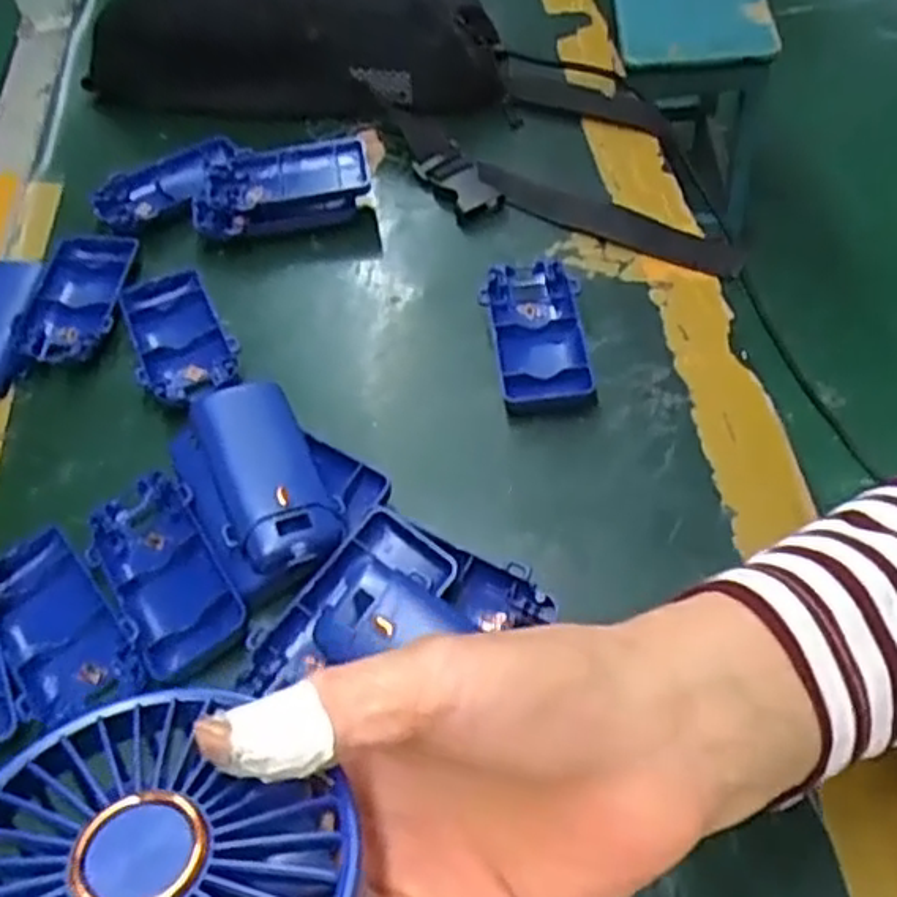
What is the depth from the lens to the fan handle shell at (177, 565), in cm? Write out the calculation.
Edges: (117, 499), (204, 669)
Real span across the line of sight ≈ 8.1 cm
Apparent span = sqrt((204 - 117)^2 + (669 - 499)^2) = 191 px
Focal length ≈ 920 px
Distance from the camera = focal length * real span / apparent span = 920 * 8.1 / 191 = 39.0 cm
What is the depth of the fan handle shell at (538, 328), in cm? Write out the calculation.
Edges: (523, 267), (550, 411)
Real span across the line of sight ≈ 7.4 cm
Apparent span = sqrt((550 - 523)^2 + (411 - 267)^2) = 147 px
Distance from the camera = focal length * real span / apparent span = 920 * 7.4 / 147 = 46.3 cm
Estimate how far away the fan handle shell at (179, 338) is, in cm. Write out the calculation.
Edges: (134, 285), (188, 403)
Real span across the line of sight ≈ 6.8 cm
Apparent span = sqrt((188 - 134)^2 + (403 - 285)^2) = 130 px
Distance from the camera = focal length * real span / apparent span = 920 * 6.8 / 130 = 48.1 cm
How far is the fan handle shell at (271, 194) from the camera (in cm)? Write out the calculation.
Edges: (192, 207), (371, 175)
Real span across the line of sight ≈ 10.7 cm
Apparent span = sqrt((371 - 192)^2 + (207 - 175)^2) = 182 px
Distance from the camera = focal length * real span / apparent span = 920 * 10.7 / 182 = 54.1 cm
